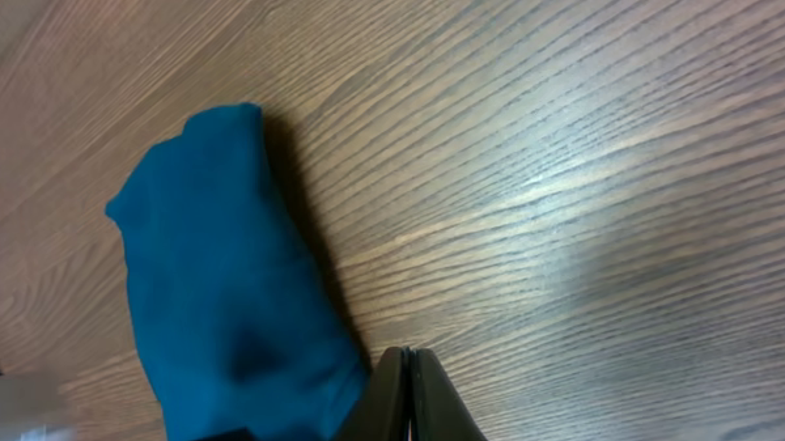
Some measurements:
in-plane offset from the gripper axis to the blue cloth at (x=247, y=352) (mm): left by 111; down by 134
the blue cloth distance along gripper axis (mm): 152
